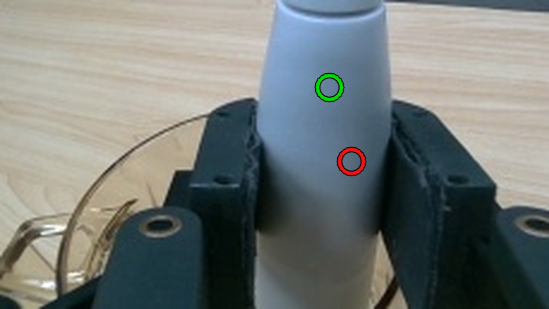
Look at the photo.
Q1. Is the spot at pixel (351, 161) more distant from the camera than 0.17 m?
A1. No.

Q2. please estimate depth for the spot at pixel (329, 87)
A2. It's 0.08 m away.

